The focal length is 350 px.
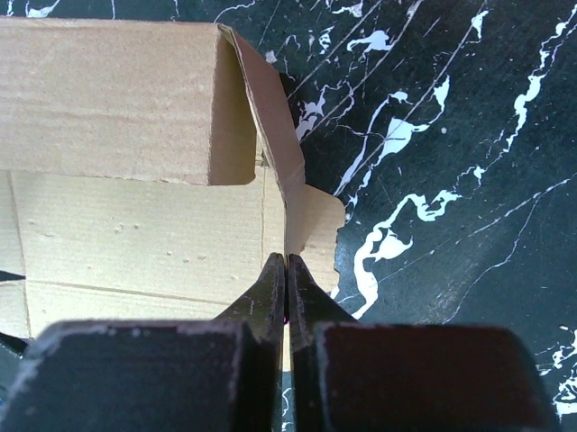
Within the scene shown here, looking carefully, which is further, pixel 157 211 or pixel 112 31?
pixel 157 211

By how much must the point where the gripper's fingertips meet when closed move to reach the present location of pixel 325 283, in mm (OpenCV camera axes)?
(22, 19, 67)

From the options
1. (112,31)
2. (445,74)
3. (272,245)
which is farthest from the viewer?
(272,245)

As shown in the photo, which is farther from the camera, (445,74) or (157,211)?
(157,211)

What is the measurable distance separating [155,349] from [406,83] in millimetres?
181

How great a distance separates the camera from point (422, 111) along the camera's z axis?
0.590 ft

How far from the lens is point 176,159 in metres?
0.11

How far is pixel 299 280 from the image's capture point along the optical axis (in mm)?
111

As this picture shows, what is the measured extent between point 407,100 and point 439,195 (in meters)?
0.05

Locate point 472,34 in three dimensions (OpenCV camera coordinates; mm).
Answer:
(86, -89, 167)

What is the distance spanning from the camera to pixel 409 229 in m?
0.20

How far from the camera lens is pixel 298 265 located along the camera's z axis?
128 mm

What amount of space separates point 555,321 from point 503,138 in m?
0.11

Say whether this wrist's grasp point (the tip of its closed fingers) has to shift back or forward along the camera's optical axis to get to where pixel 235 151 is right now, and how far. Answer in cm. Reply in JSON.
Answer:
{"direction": "back", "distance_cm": 2.0}

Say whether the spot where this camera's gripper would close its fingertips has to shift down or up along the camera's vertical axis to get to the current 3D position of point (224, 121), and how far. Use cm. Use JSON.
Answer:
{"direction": "up", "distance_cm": 5.2}

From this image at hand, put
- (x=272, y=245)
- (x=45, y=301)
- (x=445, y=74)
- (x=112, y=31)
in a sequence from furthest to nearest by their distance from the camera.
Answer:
(x=45, y=301) → (x=272, y=245) → (x=445, y=74) → (x=112, y=31)

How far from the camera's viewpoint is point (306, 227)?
0.21 m

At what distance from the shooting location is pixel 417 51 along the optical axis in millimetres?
173

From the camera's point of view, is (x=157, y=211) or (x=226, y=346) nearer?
(x=226, y=346)

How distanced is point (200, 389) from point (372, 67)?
183mm

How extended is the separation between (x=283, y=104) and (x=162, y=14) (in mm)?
91

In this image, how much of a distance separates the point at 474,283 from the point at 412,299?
0.04 meters

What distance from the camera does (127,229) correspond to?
0.728 ft

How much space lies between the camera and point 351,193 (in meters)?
0.20

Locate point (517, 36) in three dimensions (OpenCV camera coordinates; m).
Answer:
(0.105, -0.086, 0.163)

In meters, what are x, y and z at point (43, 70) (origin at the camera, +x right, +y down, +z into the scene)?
(-0.078, -0.047, 0.110)

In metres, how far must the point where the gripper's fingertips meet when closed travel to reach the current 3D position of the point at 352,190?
0.07
